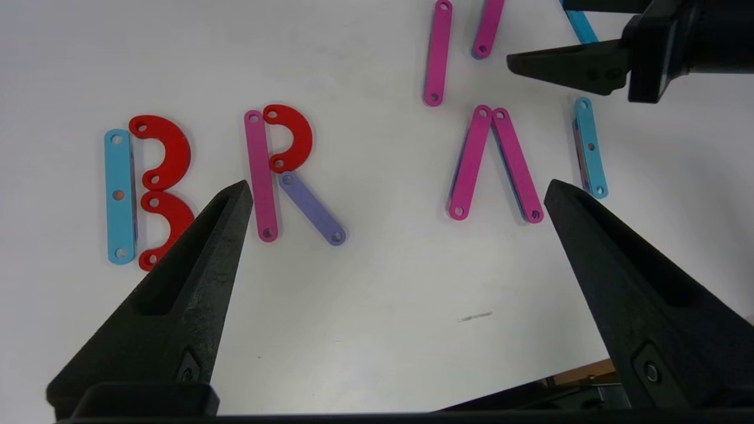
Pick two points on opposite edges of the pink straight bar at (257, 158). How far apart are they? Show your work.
Actual span ≈ 13.1 cm
Edge pixels: (252, 110), (268, 242)
Apparent span = √((268 − 252)² + (242 − 110)²) = 133 px
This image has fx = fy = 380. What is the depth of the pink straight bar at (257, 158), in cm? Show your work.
Distance from the camera = focal length × actual span / apparent span = 380 × 13.1 / 133 = 37.4 cm
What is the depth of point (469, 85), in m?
0.427
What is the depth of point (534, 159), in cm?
42.3
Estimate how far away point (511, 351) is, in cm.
37.6
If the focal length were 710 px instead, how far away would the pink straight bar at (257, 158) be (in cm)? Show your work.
Distance from the camera = focal length × actual span / apparent span = 710 × 13.1 / 133 = 69.9 cm
